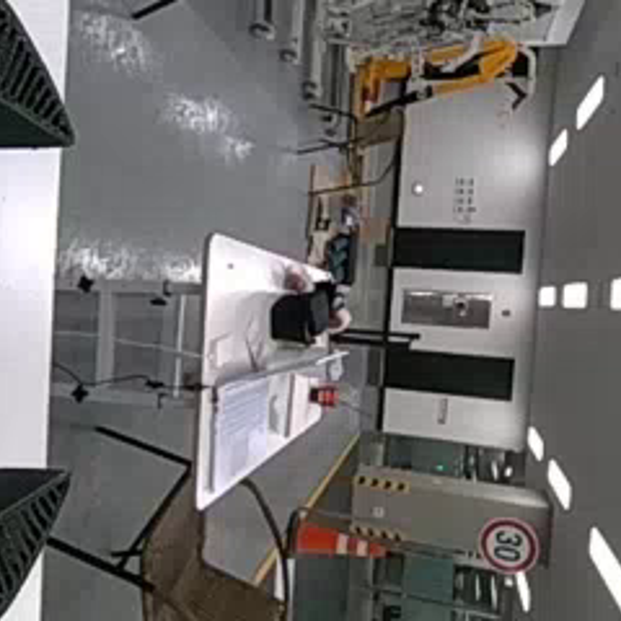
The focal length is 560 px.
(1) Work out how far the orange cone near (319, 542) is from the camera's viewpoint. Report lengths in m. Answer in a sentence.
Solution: In this image, the depth of the orange cone near (319, 542) is roughly 4.72 metres.
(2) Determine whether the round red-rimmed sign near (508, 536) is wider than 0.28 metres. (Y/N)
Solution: Y
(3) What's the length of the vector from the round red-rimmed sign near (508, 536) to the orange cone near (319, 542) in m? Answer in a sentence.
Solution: The real-world distance between the round red-rimmed sign near (508, 536) and the orange cone near (319, 542) is approximately 1.52 metres.
